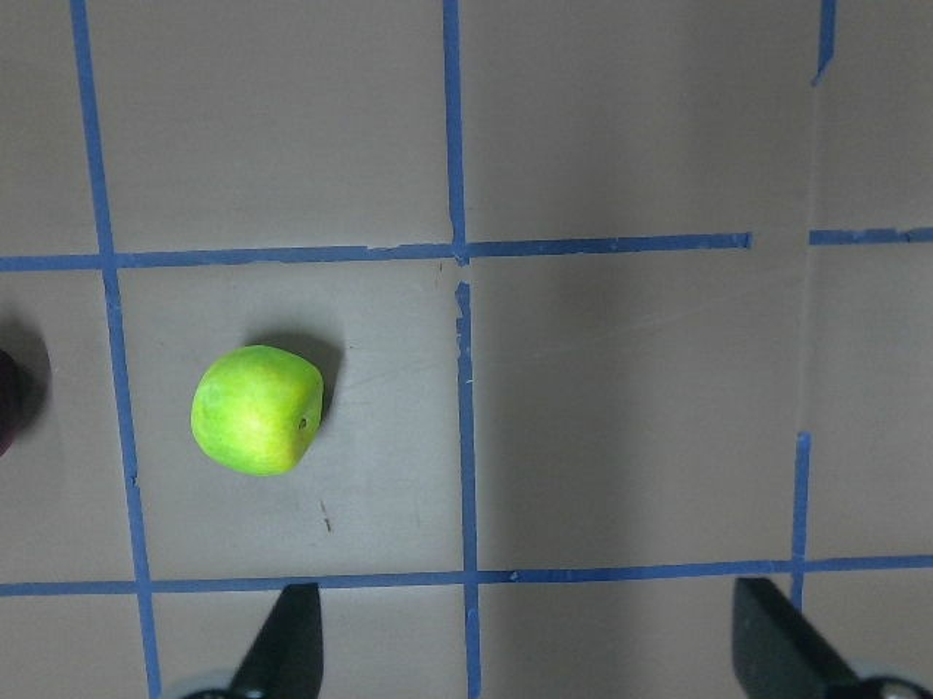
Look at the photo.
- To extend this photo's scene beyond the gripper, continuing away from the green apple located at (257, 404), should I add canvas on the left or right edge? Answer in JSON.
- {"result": "right"}
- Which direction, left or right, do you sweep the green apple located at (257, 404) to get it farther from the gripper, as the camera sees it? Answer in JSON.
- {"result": "left"}
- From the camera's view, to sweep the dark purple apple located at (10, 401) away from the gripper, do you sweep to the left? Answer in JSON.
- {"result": "yes"}
